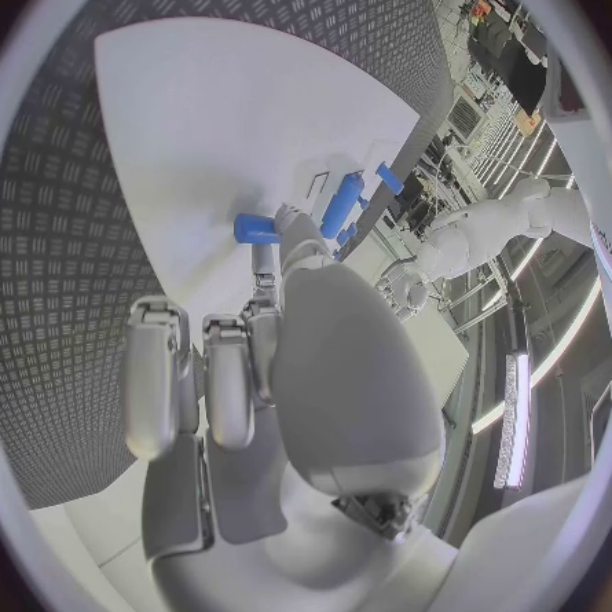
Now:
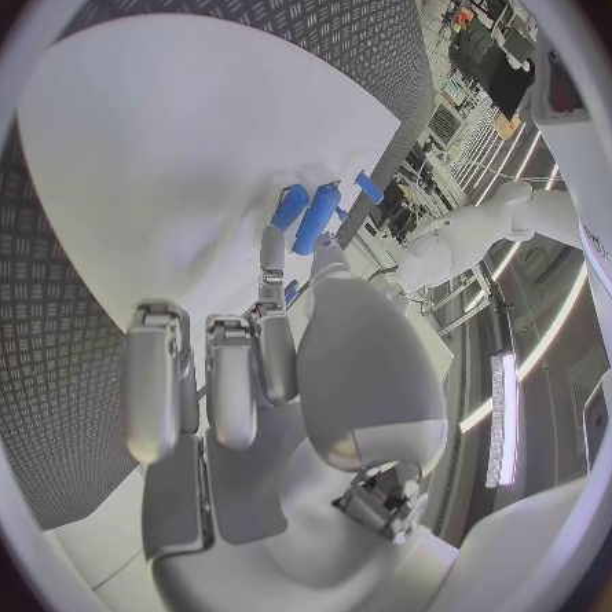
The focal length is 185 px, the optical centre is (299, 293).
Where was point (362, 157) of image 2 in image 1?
[384, 148]
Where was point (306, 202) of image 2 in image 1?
[333, 189]
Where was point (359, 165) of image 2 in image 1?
[381, 156]
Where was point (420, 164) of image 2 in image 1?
[439, 157]
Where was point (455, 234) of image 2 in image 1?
[474, 227]
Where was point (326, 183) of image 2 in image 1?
[351, 172]
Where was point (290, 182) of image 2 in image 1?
[321, 169]
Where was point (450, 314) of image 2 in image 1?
[467, 312]
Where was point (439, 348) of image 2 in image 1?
[454, 348]
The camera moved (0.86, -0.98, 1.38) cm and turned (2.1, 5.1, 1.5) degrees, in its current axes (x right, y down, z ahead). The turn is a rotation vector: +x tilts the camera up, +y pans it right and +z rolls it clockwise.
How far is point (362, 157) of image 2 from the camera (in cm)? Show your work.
In image 1: (384, 148)
Lens distortion: too large to triangulate
Depth ~ 20.5 cm
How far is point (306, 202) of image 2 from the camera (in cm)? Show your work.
In image 1: (333, 189)
Lens distortion: too large to triangulate
Depth ~ 12.1 cm
